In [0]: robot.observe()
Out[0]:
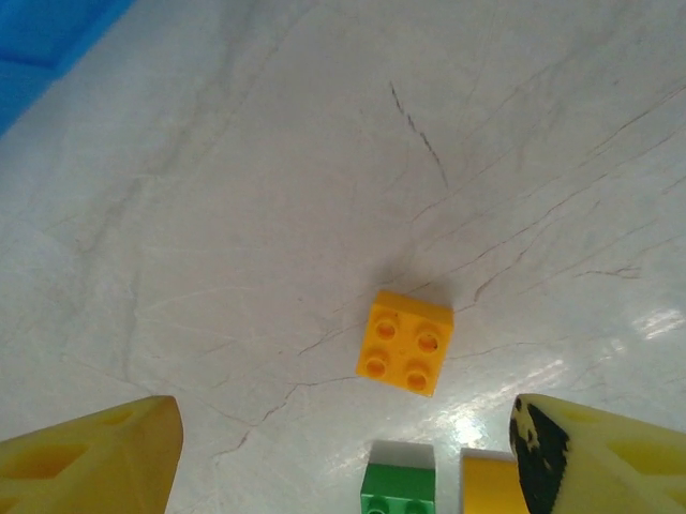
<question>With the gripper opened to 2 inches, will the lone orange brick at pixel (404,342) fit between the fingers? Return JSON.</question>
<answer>{"value": true}</answer>
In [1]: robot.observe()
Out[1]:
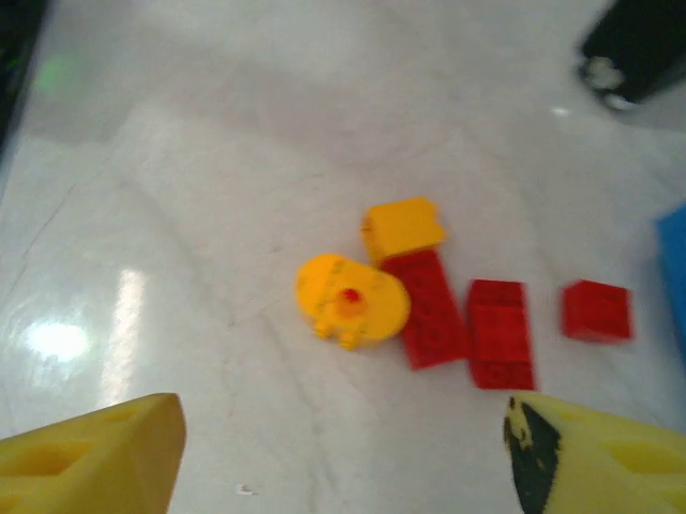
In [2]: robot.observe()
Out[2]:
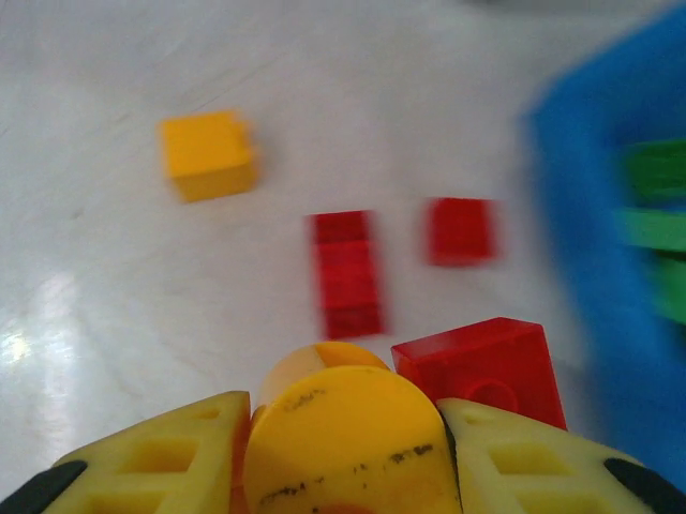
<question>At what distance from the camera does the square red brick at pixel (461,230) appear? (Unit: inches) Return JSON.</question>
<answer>{"value_in": 8.5}</answer>
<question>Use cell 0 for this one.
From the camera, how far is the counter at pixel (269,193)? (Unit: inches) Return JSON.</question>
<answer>{"value_in": 7.1}</answer>
